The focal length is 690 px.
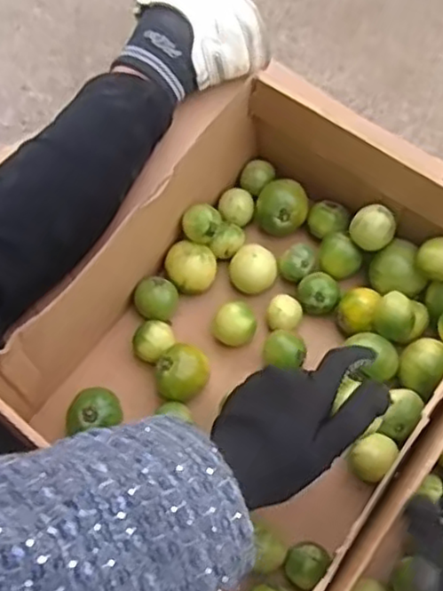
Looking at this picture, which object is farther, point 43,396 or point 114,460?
point 43,396

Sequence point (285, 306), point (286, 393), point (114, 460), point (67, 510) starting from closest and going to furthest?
point (67, 510) < point (114, 460) < point (286, 393) < point (285, 306)

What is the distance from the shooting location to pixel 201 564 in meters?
0.373

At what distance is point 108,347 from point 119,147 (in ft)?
0.577

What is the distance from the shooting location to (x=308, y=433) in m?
0.414

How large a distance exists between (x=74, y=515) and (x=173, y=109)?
43.6 cm

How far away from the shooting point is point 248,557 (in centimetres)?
38.5

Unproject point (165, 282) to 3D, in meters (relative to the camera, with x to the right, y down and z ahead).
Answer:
(-0.046, -0.011, 0.579)

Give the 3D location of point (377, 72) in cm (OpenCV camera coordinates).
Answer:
(18.4, -26.1, 82.3)

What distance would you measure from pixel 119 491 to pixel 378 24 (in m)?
0.696

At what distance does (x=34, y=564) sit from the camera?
0.330 metres

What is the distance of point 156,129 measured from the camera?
66.0cm

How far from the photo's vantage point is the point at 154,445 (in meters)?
0.403

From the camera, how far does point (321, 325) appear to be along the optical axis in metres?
0.588

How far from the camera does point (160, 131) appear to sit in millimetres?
667

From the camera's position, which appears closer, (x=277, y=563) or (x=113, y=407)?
(x=277, y=563)

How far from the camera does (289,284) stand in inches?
23.66

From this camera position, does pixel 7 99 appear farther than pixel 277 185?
Yes

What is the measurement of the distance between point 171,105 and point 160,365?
272 mm

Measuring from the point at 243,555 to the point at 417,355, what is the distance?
0.227 meters

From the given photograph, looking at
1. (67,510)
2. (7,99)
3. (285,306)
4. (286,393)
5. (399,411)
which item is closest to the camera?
(67,510)

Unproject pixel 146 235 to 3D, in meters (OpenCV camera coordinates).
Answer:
(-0.058, -0.046, 0.547)

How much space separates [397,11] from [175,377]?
57.9 centimetres
